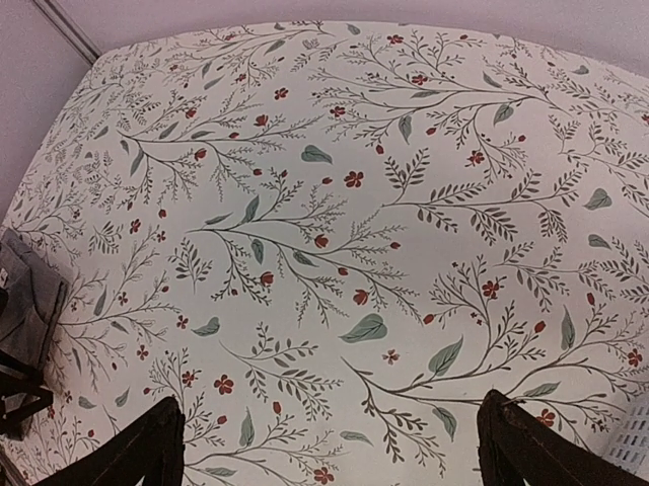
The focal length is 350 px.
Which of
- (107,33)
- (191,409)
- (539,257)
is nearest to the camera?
(539,257)

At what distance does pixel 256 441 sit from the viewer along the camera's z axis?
0.750 feet

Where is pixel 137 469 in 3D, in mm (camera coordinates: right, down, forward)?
(-47, 57, 64)

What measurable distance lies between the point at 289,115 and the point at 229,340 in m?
0.222

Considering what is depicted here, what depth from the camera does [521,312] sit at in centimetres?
21.9

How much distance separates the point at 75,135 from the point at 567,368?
0.687 metres

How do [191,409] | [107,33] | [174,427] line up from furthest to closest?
[107,33] → [191,409] → [174,427]

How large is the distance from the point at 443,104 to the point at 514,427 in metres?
0.293

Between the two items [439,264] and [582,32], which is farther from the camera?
[582,32]

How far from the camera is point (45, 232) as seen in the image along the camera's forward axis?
379mm

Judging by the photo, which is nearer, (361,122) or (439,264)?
(439,264)

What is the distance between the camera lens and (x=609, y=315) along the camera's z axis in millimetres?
198

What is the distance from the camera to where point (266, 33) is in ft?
1.319

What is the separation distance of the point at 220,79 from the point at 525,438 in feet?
1.457

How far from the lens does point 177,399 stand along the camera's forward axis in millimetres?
254

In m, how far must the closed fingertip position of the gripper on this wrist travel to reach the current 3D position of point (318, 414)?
0.153

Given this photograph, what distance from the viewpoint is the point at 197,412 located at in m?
0.247

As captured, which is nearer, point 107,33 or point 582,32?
point 582,32

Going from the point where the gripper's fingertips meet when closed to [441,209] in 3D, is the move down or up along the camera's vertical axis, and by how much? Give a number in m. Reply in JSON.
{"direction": "up", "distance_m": 0.077}

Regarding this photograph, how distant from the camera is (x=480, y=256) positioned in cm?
24.1

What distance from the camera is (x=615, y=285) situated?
0.670 ft

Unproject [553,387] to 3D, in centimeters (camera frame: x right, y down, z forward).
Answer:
(16.1, 10.4, 19.4)

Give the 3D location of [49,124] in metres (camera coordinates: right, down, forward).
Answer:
(-0.565, -0.239, 0.519)

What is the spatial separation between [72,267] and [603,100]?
62.6cm

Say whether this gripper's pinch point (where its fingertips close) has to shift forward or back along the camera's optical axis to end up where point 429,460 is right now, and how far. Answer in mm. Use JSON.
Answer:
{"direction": "forward", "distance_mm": 105}

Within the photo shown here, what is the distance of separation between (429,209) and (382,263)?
0.189 ft

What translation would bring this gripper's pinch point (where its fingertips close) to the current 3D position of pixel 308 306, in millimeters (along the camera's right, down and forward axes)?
(-15, -3, 166)
